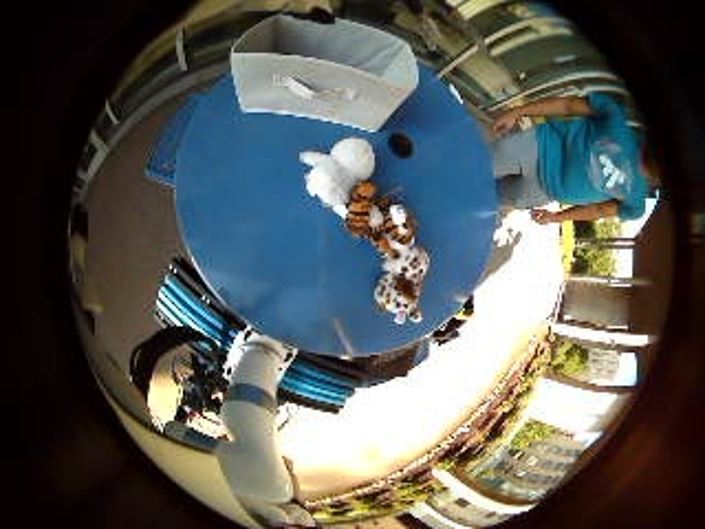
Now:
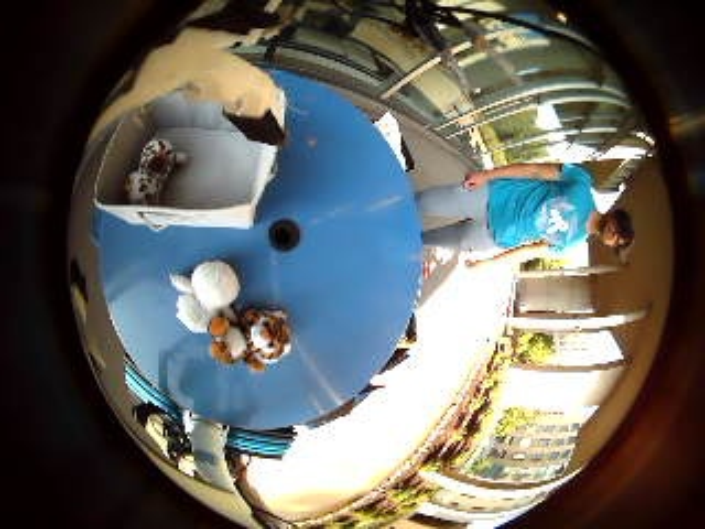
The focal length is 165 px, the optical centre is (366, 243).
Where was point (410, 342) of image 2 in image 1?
[467, 315]
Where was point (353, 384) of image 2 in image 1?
[441, 311]
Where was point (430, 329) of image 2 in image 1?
[481, 313]
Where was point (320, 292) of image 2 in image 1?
[427, 200]
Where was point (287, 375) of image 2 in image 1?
hidden
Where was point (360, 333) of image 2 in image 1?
[453, 253]
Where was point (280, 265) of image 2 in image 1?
[398, 168]
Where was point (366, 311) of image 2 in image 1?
[459, 233]
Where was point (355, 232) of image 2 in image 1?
[450, 161]
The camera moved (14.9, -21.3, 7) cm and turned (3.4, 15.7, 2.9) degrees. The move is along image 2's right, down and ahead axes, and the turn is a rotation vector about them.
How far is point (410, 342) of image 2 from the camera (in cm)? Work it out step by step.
Match in image 1: (467, 315)
Lens distortion: too large to triangulate
Estimated depth ≈ 121.0 cm
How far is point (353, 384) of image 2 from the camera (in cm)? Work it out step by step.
Match in image 1: (441, 311)
Lens distortion: too large to triangulate
Estimated depth ≈ 41.4 cm
